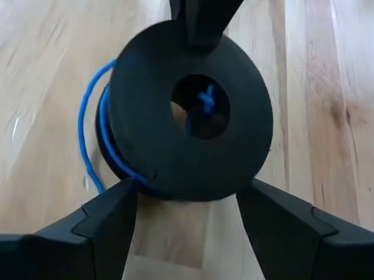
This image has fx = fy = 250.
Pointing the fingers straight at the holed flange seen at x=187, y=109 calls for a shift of 0.0 inches right and 1.3 inches up.
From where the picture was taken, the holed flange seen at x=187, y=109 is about 4.0 inches away.
